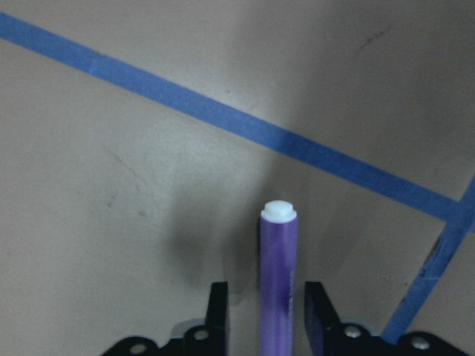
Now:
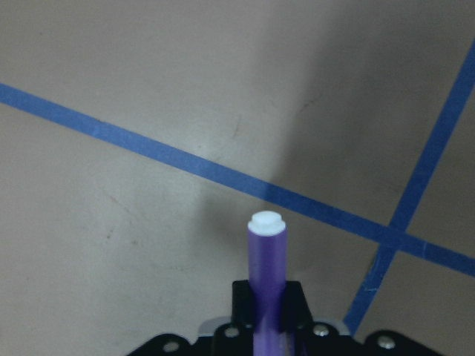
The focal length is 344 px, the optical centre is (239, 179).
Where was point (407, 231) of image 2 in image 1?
out of view
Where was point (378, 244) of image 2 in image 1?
[445, 223]
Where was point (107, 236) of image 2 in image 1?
[108, 204]
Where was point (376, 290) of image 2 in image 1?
[438, 279]
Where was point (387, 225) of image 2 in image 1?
[458, 199]
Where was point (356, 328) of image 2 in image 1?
[410, 323]
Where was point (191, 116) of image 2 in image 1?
[218, 50]
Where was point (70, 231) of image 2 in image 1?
[60, 196]
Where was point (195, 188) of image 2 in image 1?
[221, 146]
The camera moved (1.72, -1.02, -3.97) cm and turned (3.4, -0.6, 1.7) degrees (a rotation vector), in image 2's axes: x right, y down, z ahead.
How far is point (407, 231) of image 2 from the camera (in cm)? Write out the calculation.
In image 1: out of view, so can't triangulate
Depth ≈ 18.8 cm
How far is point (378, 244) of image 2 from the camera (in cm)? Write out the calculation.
In image 1: (445, 223)
Lens distortion: small
Without the rotation = (445, 223) rotated by (-3.4, 0.6, -1.7) degrees = (453, 238)
Shift in x = 453 - 378 = 75 px
Pixels from centre = 453 - 239 = 214 px
Depth = (focal length · move right - pixels from centre · move ahead) / shift = (344 · 1.72 - 214 · (-3.97)) / 75 = (591.68 - (-849.58)) / 75 = 1441.26 / 75 = 19.2 cm
